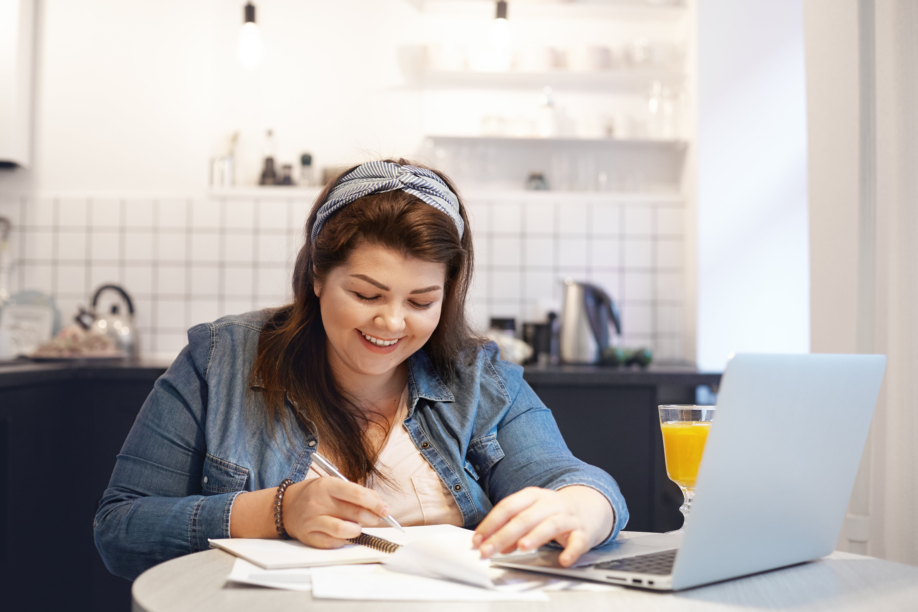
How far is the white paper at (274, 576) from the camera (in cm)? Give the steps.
Edges: (232, 569), (311, 580)
True size ≈ 7.6 cm
Size in the image = √((311 - 232)² + (580 - 569)²) = 80 px
Focal length ≈ 770 px
Depth = focal length · true size / size in the image = 770 · 7.6 / 80 = 73.2 cm
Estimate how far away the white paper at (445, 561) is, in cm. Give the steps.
Edges: (383, 560), (492, 581)
True size ≈ 10.5 cm
Size in the image = √((492 - 383)² + (581 - 560)²) = 111 px
Depth = focal length · true size / size in the image = 770 · 10.5 / 111 = 72.8 cm
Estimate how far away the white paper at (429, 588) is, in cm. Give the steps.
Edges: (311, 586), (544, 592)
True size ≈ 21.2 cm
Size in the image = √((544 - 311)² + (592 - 586)²) = 233 px
Depth = focal length · true size / size in the image = 770 · 21.2 / 233 = 70.1 cm
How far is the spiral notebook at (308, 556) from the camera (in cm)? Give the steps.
Edges: (221, 549), (472, 531)
True size ≈ 27.3 cm
Size in the image = √((472 - 221)² + (549 - 531)²) = 252 px
Depth = focal length · true size / size in the image = 770 · 27.3 / 252 = 83.4 cm
